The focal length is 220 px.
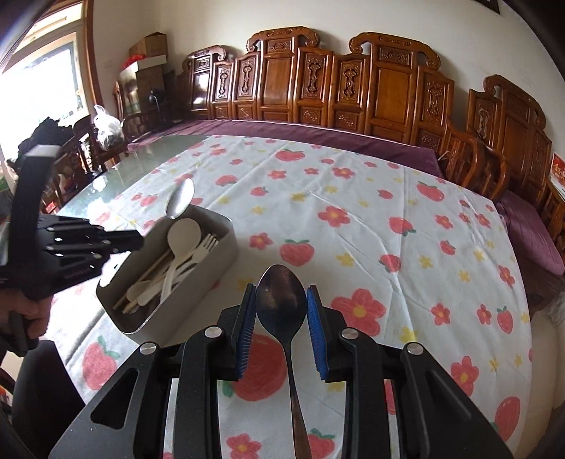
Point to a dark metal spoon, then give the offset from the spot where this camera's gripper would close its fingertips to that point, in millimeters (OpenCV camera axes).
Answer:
[281,304], offset (-1, -2, -20)

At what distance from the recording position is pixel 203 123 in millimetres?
1366

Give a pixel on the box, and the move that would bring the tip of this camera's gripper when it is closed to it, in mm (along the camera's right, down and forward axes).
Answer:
[212, 261], offset (-87, -7, 133)

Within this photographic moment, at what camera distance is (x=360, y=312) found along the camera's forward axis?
9.61 inches

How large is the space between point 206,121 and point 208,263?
1553 mm

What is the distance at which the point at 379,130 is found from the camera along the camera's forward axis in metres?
1.005

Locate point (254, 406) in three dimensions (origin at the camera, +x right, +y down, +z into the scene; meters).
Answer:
(-0.027, 0.171, 0.171)

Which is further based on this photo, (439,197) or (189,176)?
(189,176)

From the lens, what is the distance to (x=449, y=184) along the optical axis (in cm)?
46.3

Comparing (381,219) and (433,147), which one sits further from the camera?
(433,147)

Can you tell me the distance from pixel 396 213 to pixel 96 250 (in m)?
0.453

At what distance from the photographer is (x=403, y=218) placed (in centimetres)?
36.3

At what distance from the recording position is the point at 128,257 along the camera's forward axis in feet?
0.853

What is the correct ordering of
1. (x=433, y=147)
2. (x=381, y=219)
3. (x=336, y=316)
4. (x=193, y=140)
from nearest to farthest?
(x=336, y=316)
(x=381, y=219)
(x=193, y=140)
(x=433, y=147)

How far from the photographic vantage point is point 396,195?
0.417m

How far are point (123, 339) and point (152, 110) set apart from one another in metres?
1.897

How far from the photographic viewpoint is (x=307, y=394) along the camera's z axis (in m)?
0.179

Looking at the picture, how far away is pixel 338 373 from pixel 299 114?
1.375 metres

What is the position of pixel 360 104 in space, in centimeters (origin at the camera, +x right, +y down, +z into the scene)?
(43.5, -73.8, 98.2)
